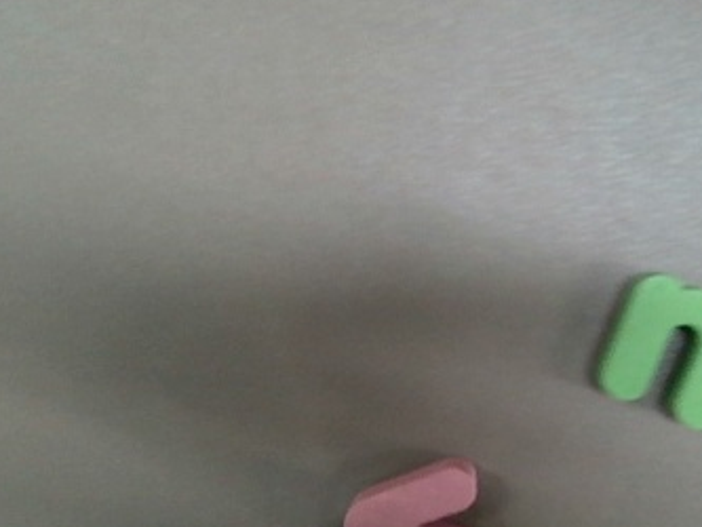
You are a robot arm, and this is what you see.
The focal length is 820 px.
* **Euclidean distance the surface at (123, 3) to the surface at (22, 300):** 60 mm
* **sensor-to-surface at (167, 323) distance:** 163 mm
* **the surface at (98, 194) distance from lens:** 165 mm
